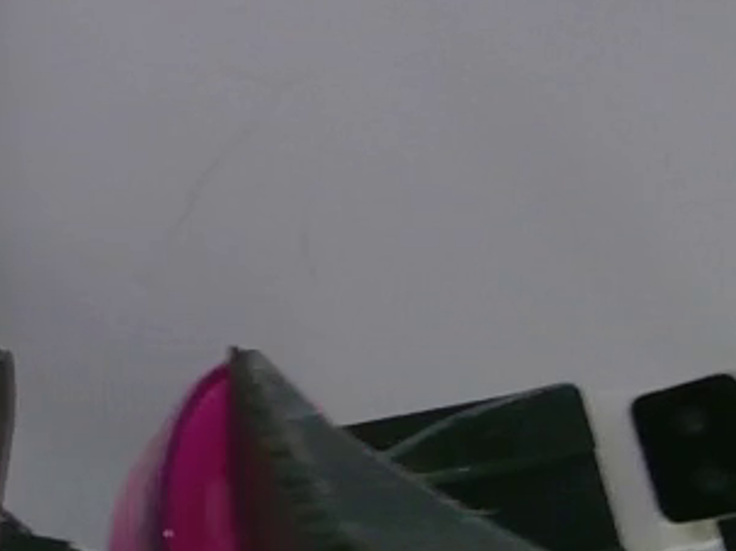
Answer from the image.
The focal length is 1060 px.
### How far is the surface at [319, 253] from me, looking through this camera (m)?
0.903

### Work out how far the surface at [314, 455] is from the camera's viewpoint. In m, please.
0.101

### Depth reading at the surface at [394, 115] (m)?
0.877

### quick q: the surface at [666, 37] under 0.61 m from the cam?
no

